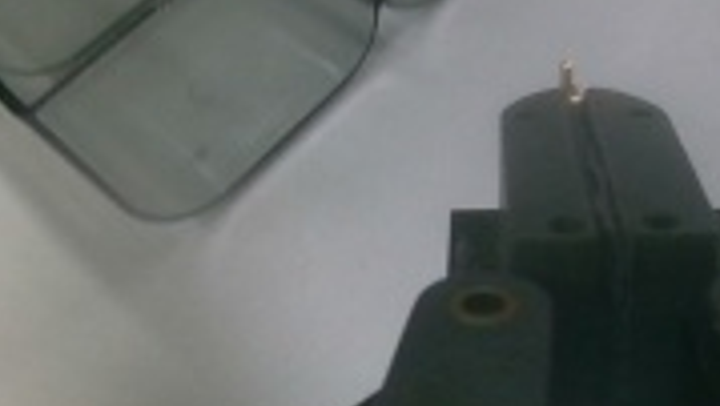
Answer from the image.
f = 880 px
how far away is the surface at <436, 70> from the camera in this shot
~17.2 centimeters.
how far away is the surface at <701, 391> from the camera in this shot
~7.5 centimeters.
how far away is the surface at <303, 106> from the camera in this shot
~17.1 centimeters.
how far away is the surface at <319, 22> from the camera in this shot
~16.2 centimeters.
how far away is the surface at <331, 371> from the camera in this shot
~14.7 centimeters.
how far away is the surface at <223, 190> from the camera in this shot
~16.9 centimeters.
